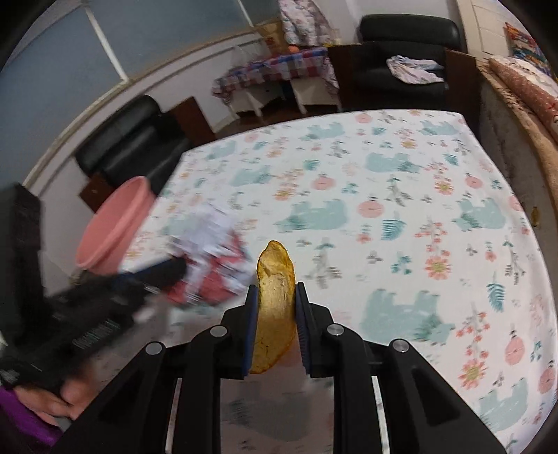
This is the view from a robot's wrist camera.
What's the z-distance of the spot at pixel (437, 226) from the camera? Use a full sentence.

The depth at the spot at pixel (437, 226) is 14.2 centimetres.

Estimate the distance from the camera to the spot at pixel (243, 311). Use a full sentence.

The depth of the spot at pixel (243, 311) is 9.4 centimetres.

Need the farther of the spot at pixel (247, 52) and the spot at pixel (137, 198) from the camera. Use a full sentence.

Measured from the camera, the farther of the spot at pixel (247, 52) and the spot at pixel (137, 198) is the spot at pixel (247, 52).

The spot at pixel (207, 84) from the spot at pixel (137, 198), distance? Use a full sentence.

Measured in 3D, the distance from the spot at pixel (207, 84) to the spot at pixel (137, 198) is 204.8 centimetres.

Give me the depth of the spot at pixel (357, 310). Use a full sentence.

From the viewpoint of this photo, the spot at pixel (357, 310) is 13.0 centimetres away.

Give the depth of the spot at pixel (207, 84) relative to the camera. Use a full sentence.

The spot at pixel (207, 84) lies at roughly 165.8 centimetres from the camera.

